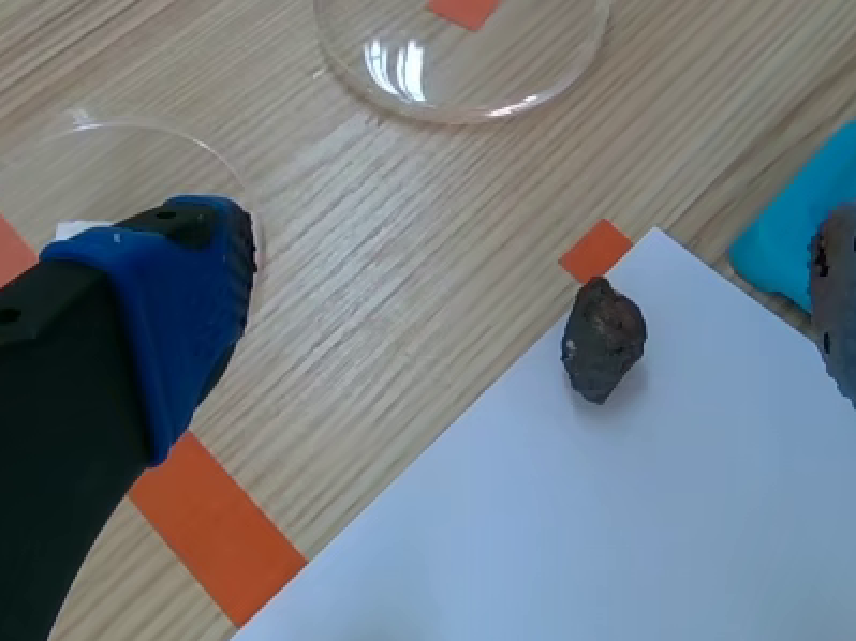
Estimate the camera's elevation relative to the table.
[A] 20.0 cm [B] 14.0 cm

[A] 20.0 cm

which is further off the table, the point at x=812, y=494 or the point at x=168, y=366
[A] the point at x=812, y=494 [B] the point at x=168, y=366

[B] the point at x=168, y=366

